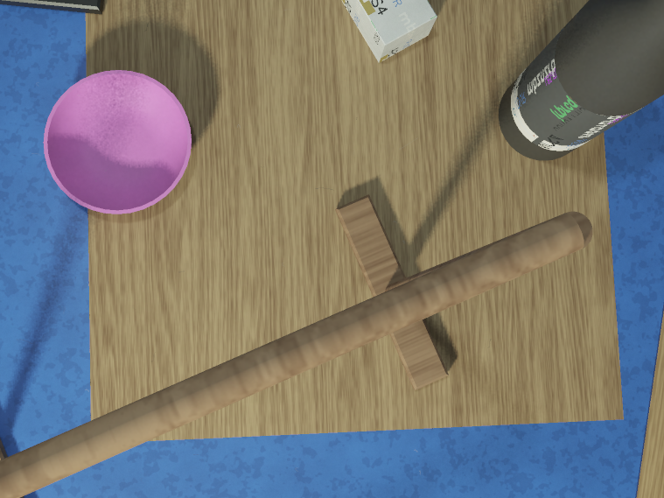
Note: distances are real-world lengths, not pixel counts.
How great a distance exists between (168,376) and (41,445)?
0.447m

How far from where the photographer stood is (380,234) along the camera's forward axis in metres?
0.678

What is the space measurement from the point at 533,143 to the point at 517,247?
1.468 feet

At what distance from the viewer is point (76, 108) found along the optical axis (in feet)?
2.200

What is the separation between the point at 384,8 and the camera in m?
0.661

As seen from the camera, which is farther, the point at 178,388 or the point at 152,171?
the point at 152,171

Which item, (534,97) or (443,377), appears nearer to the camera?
(534,97)

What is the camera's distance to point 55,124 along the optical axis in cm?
66.0

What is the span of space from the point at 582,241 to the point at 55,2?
56.7 centimetres

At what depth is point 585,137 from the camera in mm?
619

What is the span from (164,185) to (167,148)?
1.33 inches

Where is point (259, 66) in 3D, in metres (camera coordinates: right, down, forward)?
(-0.061, -0.153, 0.698)

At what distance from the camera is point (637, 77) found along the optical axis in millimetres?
499

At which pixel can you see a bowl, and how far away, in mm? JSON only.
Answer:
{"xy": [117, 142], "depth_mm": 682}

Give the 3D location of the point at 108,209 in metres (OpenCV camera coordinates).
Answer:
(-0.174, -0.031, 0.652)

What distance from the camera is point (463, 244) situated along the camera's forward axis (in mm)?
693

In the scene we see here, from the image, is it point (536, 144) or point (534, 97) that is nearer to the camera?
point (534, 97)

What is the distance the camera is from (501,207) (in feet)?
2.288
